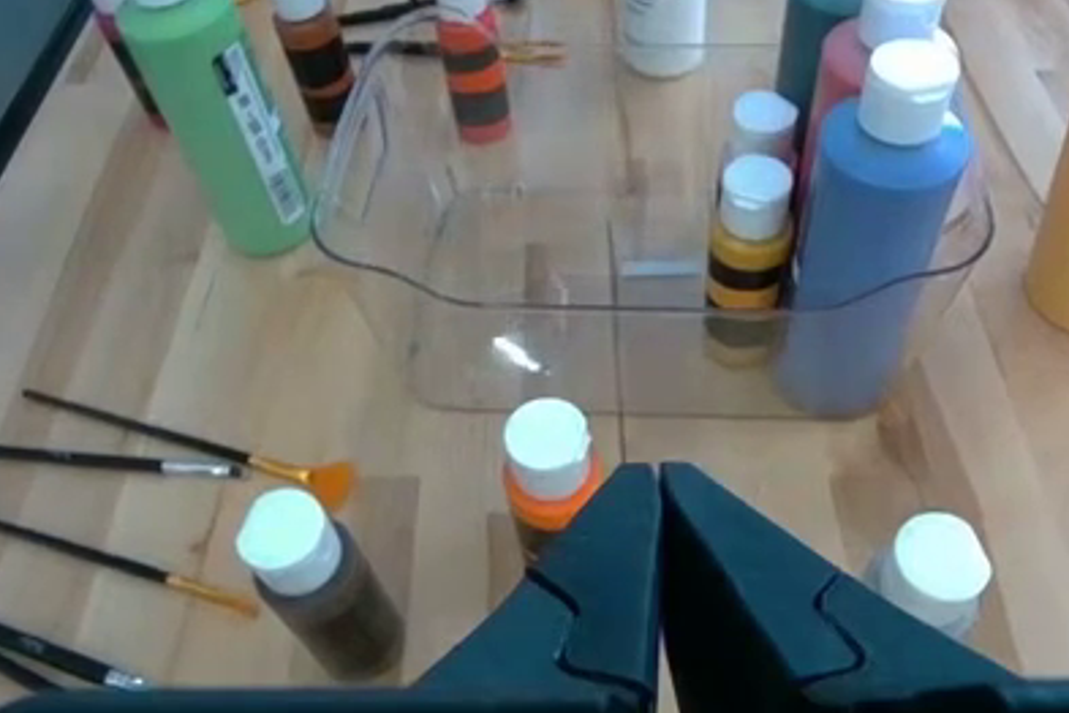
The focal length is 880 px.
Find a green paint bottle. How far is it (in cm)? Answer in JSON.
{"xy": [178, 20], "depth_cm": 36.6}
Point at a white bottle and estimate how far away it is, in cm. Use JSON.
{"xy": [667, 34], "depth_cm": 52.1}
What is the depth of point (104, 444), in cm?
40.4
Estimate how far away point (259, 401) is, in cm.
41.5
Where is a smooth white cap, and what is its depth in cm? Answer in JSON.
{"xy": [286, 540], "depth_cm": 26.2}
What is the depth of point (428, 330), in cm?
35.4
